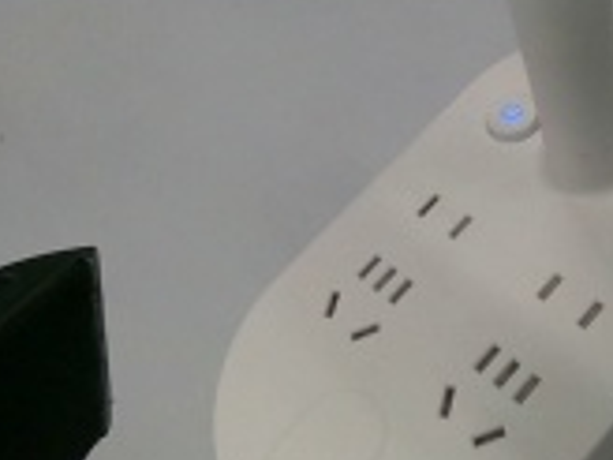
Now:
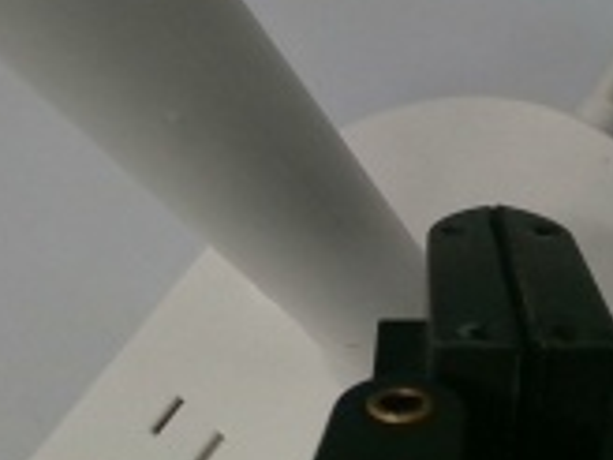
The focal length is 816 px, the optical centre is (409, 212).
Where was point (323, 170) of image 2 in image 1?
[611, 39]
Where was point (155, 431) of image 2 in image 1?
[420, 214]
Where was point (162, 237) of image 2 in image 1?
[373, 111]
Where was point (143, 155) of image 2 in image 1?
[544, 12]
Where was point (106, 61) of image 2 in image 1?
out of view
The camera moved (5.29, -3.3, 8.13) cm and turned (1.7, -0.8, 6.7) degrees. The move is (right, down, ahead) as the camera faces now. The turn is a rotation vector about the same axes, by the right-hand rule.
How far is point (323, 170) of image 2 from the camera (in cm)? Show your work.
Same point in image 1: (611, 39)
Lens distortion: small
With the camera's turn undone = (611, 39) rotated by (-1.7, 0.8, -6.7) degrees = (602, 41)
Parallax in x = 602 - 323 = 279 px
Pixels from centre = 602 - 409 = 193 px
Depth = (focal length * move right - pixels from centre * move ahead) / parallax = (816 * 5.29 - 193 * 8.13) / 279 = (4316.64 - 1569.09) / 279 = 2747.55 / 279 = 9.8 cm
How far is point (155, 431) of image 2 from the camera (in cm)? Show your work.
Same point in image 1: (420, 214)
Lens distortion: small
With the camera's turn undone = (420, 214) rotated by (-1.7, 0.8, -6.7) degrees = (433, 236)
Parallax in x = 433 - 155 = 278 px
Pixels from centre = 433 - 409 = 24 px
Depth = (focal length * move right - pixels from centre * move ahead) / parallax = (816 * 5.29 - 24 * 8.13) / 278 = (4316.64 - 195.12) / 278 = 4121.52 / 278 = 14.8 cm
